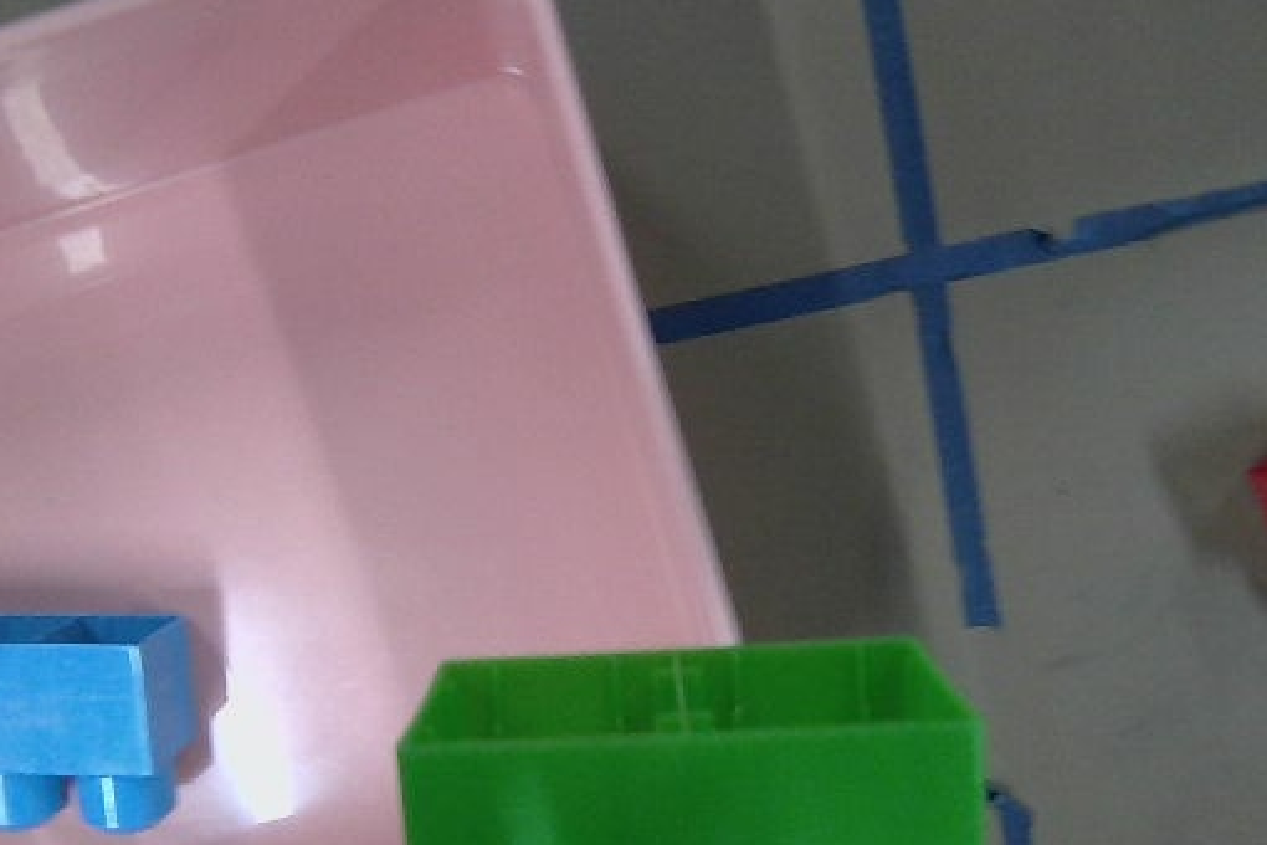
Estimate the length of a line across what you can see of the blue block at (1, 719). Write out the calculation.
Physical span ≈ 6.1 cm
Edges: (0, 829), (3, 618)
Span in the image = sqrt((3 - 0)^2 + (829 - 618)^2) = 211 px
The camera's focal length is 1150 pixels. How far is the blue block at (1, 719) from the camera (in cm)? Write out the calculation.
Depth = focal length * physical span / span in the image = 1150 * 6.1 / 211 = 33.2 cm
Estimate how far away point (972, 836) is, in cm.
12.5
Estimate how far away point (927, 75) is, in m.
0.311
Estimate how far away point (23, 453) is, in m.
0.333
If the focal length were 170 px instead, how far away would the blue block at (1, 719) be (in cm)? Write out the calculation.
Depth = focal length * physical span / span in the image = 170 * 6.1 / 211 = 4.9 cm
